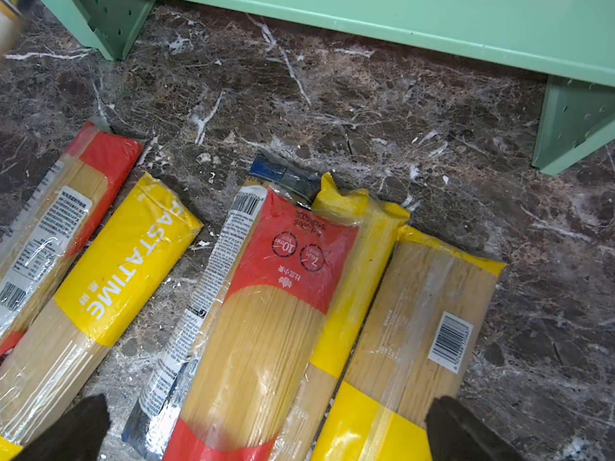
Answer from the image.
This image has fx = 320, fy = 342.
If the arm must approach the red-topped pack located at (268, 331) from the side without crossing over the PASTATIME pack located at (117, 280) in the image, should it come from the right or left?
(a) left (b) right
b
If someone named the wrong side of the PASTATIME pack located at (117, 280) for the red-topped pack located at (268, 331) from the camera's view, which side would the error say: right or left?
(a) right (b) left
b
